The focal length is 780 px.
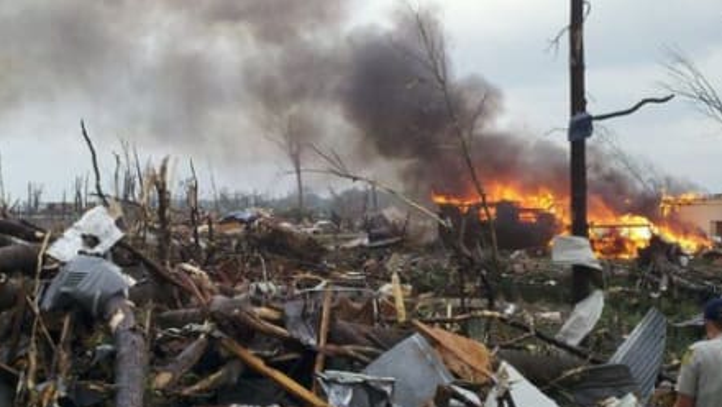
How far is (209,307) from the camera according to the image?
672 centimetres

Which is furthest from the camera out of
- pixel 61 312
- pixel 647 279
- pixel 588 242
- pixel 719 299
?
pixel 647 279

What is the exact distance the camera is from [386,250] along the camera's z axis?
771 inches

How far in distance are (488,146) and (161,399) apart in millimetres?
20529

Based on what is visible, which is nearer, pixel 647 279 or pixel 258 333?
pixel 258 333

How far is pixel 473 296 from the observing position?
1302 cm

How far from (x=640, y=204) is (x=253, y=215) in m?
12.3

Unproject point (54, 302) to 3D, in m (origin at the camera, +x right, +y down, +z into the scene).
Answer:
(-2.45, 0.79, 6.03)

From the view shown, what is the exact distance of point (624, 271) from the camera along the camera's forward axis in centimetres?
1490

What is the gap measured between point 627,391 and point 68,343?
5233mm

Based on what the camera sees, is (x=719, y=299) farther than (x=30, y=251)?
No

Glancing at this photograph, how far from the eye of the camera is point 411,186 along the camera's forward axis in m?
25.6

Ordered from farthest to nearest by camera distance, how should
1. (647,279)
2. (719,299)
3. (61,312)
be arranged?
(647,279), (61,312), (719,299)

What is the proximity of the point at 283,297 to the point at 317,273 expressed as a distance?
17.3 feet

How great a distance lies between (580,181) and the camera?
1087 cm

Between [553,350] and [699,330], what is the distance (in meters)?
3.42

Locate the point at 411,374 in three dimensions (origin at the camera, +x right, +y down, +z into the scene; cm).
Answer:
(43, 147, 661)

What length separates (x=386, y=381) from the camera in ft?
21.1

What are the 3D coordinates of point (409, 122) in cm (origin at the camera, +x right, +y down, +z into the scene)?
(149, -251, 2446)

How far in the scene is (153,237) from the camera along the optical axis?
15.7m

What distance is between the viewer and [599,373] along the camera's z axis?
25.4ft

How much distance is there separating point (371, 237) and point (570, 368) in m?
12.7
